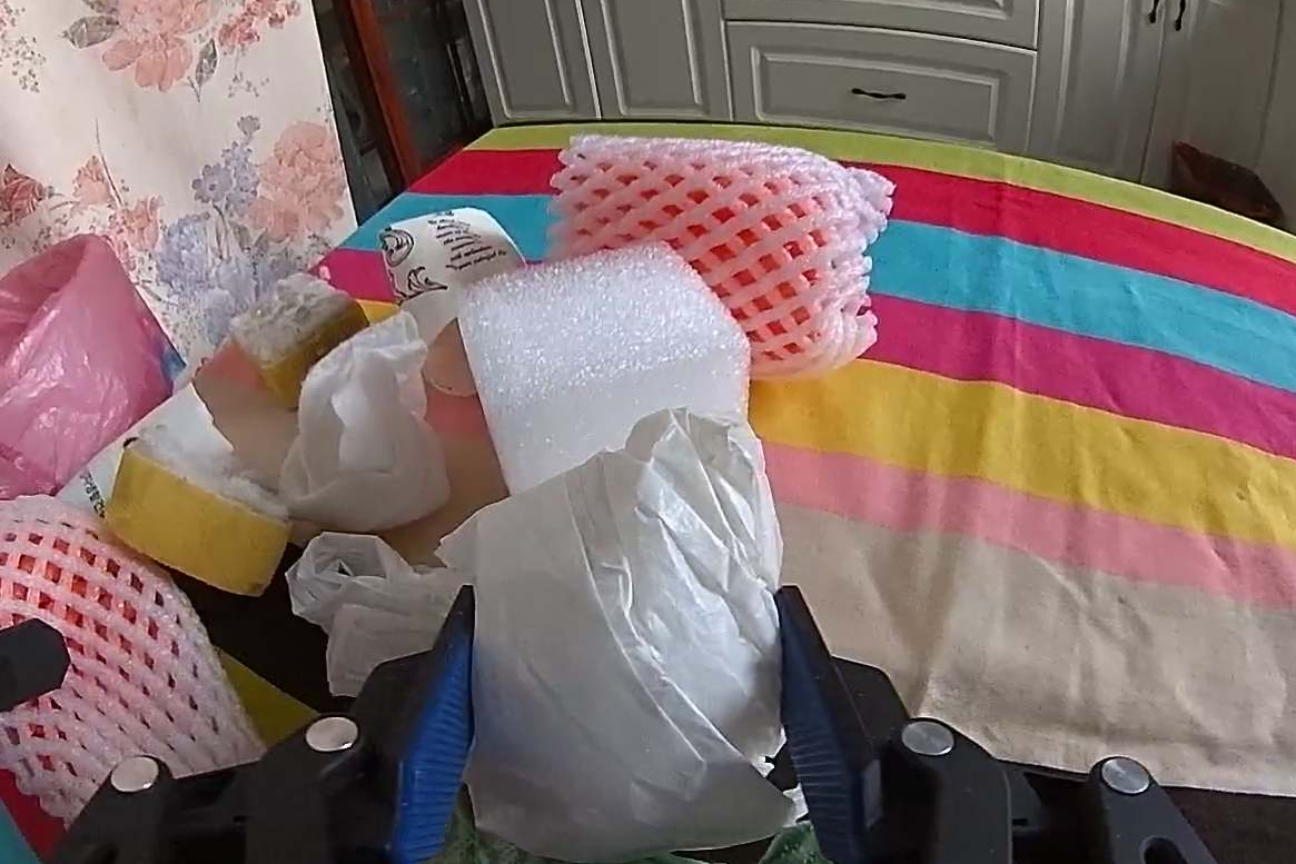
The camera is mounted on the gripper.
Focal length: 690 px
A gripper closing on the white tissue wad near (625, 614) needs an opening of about 4.9 centimetres.
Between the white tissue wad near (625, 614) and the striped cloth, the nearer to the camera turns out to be the white tissue wad.
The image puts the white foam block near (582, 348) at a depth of 14.9 centimetres.
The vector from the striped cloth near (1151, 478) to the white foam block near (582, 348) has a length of 18.3 centimetres.
